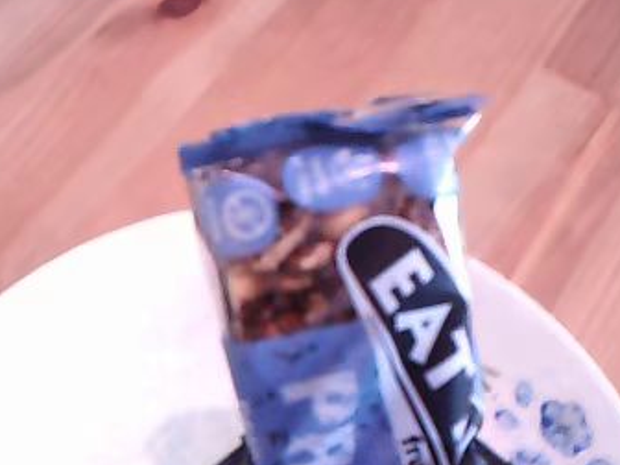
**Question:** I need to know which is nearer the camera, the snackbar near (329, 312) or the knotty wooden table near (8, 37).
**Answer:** The snackbar

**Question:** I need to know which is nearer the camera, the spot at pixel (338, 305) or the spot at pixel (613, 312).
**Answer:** The spot at pixel (338, 305)

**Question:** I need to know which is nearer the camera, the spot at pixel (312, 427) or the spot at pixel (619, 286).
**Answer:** The spot at pixel (312, 427)

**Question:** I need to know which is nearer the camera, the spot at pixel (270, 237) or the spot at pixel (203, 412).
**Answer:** The spot at pixel (270, 237)

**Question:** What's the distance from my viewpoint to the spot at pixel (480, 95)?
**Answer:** 29.6 centimetres

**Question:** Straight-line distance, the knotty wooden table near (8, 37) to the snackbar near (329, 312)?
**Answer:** 24.0 centimetres

